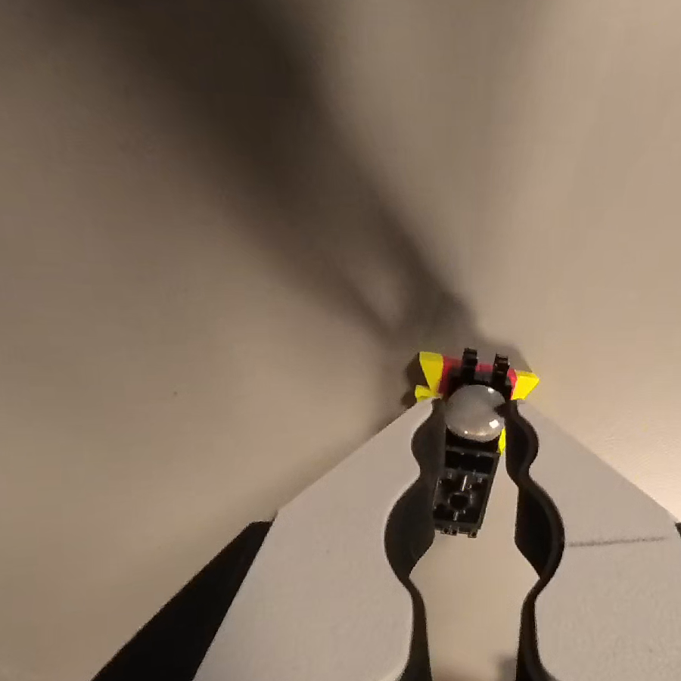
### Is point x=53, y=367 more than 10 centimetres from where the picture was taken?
Yes.

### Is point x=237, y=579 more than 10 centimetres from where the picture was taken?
No.

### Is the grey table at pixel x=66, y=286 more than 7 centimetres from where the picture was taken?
Yes.

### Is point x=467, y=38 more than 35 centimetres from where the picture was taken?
No.

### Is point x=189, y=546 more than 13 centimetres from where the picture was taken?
Yes.

